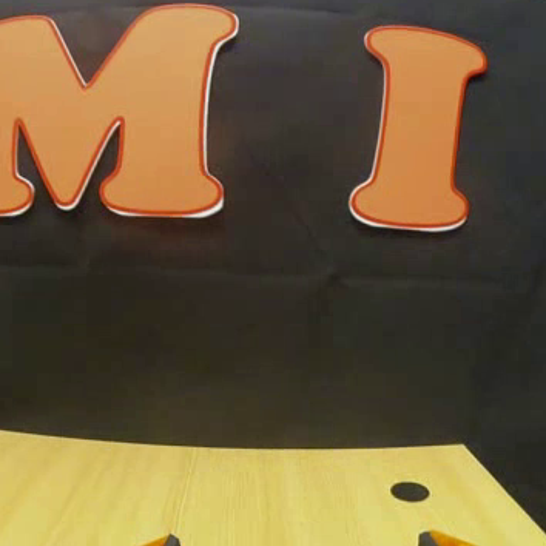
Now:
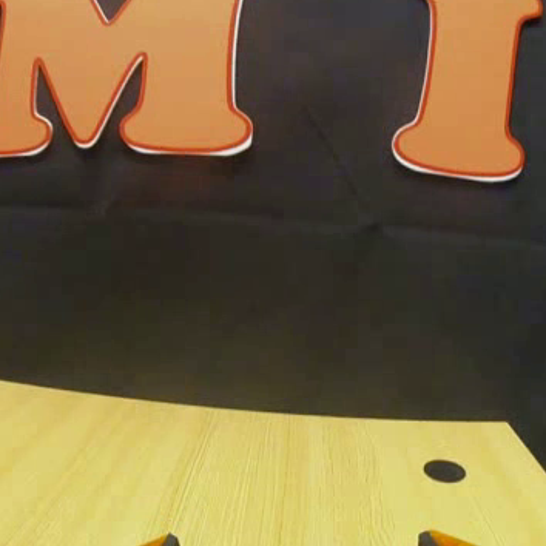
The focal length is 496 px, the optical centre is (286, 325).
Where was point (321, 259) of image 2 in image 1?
[287, 308]
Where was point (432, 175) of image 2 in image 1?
[386, 228]
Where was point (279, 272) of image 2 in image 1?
[249, 320]
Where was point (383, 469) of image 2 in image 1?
[353, 493]
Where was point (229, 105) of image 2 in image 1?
[201, 170]
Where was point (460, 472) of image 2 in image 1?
[424, 492]
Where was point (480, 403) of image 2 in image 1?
[438, 429]
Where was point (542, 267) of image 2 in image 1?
[487, 304]
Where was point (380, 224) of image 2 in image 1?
[339, 274]
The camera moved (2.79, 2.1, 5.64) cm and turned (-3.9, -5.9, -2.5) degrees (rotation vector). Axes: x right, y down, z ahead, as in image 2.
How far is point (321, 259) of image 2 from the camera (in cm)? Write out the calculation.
Same point in image 1: (287, 308)
Lens distortion: too large to triangulate
Depth ≈ 58.1 cm
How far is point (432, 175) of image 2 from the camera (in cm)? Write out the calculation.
Same point in image 1: (386, 228)
Lens distortion: too large to triangulate
Depth ≈ 53.3 cm
